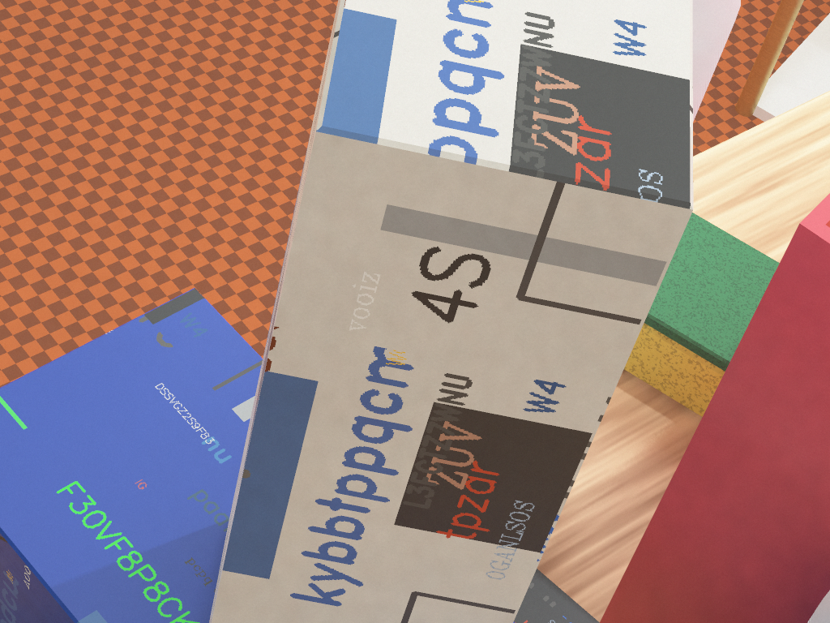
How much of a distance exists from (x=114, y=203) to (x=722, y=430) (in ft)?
4.15

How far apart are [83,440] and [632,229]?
0.24 meters

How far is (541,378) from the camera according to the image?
36.2 centimetres

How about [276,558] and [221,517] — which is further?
[221,517]

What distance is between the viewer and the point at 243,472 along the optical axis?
39.3cm

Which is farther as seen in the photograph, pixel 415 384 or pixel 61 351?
pixel 61 351

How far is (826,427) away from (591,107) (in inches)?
10.25

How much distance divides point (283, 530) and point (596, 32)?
0.421ft

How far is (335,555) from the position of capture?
1.351ft

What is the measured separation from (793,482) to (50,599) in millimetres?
231

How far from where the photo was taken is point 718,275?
77.7 centimetres

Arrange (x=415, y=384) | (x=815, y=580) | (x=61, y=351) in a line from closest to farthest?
(x=415, y=384) < (x=815, y=580) < (x=61, y=351)

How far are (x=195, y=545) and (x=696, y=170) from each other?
419mm

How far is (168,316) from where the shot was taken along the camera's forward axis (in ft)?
1.86

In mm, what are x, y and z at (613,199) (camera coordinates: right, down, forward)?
(34, -19, 325)

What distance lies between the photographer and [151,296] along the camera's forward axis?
1.73 metres

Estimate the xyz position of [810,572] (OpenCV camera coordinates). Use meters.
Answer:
(0.126, 0.083, 0.607)

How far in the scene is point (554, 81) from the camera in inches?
13.33

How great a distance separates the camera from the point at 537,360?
0.36 meters

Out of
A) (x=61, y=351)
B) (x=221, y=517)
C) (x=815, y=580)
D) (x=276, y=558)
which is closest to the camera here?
(x=276, y=558)

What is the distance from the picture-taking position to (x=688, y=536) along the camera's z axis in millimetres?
636

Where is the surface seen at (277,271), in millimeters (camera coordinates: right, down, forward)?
(-128, -37, 1781)

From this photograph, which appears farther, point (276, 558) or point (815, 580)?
point (815, 580)
